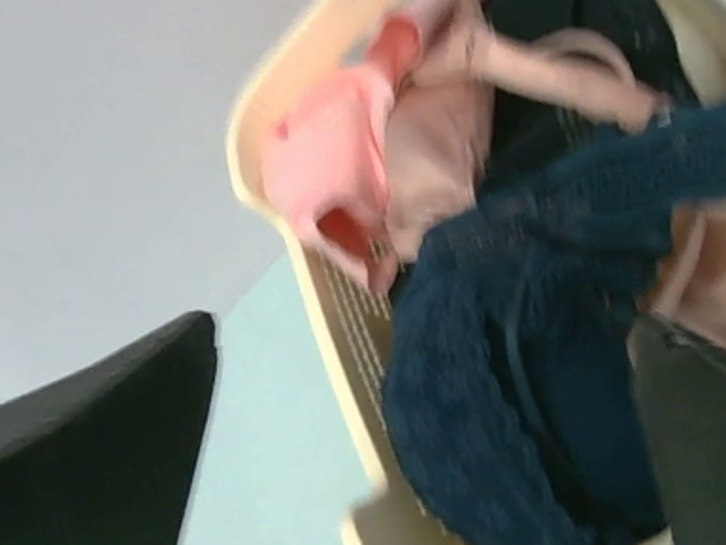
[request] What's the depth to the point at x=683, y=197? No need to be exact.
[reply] ~9 inches
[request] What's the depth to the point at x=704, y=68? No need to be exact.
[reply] ~11 inches
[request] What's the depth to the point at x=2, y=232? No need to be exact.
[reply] ~24 inches
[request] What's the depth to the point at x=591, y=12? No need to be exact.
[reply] ~12 inches
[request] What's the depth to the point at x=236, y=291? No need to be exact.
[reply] ~30 inches
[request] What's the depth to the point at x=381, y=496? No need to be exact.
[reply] ~14 inches
